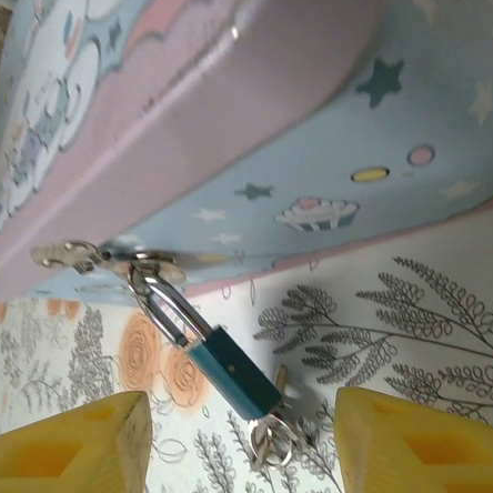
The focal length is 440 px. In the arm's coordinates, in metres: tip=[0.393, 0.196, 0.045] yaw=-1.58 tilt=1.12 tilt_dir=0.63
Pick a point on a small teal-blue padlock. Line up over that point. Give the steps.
Small teal-blue padlock: pixel (232, 370)
Going straight down, the gripper lands at: (336, 408)
Gap right in the picture ≈ -0.012 m
Gap up in the picture ≈ 0.010 m
Picture right, in the arm's axes = (cos(yaw), sin(yaw)) = (cos(-1.58), sin(-1.58)) = (-0.009, -1.000)
Picture up, in the arm's axes = (-sin(yaw), cos(yaw)) = (1.000, -0.009)
Move = gap right × picture right + gap up × picture up = -0.012 × (-0.009, -1.000) + 0.010 × (1.000, -0.009) = (0.010, 0.012) m
Goal = tip + move = (0.393, 0.196) + (0.010, 0.012) = (0.403, 0.208) m
Distance to move = √(0.010² + 0.012²) = 0.016 m
Lined up to begin with (within 0.02 m)? 0.016 < 0.02, so yes
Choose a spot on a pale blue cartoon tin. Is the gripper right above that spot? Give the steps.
Pale blue cartoon tin: pixel (247, 122)
Going straight down, the gripper lands at: (336, 408)
Gap right in the picture ≈ 0.043 m, after correcting for the viewing angle (in raw pixels, the point is left of the landing spot)
Gap up in the picture ≈ 0.033 m
Picture right, in the arm's axes = (cos(yaw), sin(yaw)) = (cos(-1.58), sin(-1.58)) = (-0.009, -1.000)
Picture up, in the arm's axes = (-sin(yaw), cos(yaw)) = (1.000, -0.009)
Move = gap right × picture right + gap up × picture up = 0.043 × (-0.009, -1.000) + 0.033 × (1.000, -0.009) = (0.033, -0.043) m
Goal = tip + move = (0.393, 0.196) + (0.033, -0.043) = (0.426, 0.153) m
Distance to move = √(0.033² + (-0.043)²) = 0.054 m
Lined up (within 0.02 m)? 0.054 ≥ 0.02, so no
